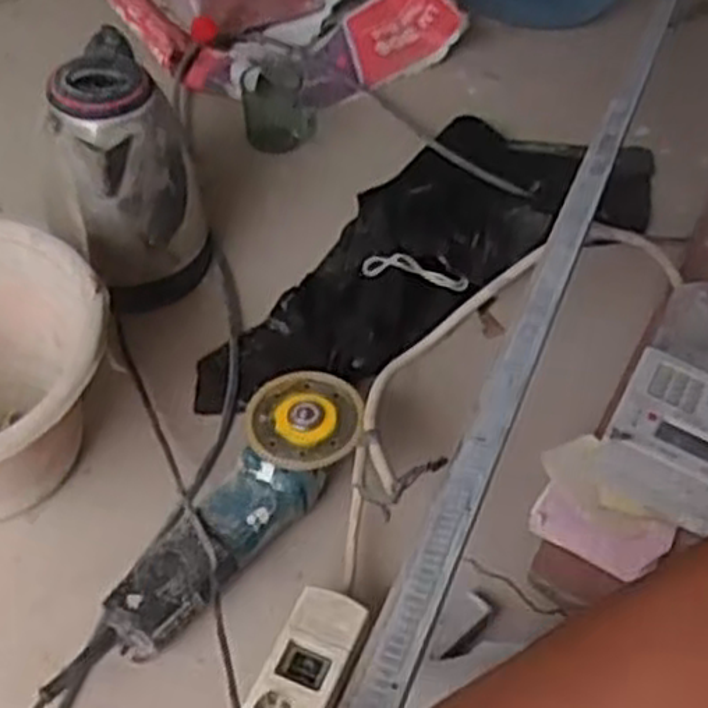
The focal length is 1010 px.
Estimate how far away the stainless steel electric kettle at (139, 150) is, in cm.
98.6
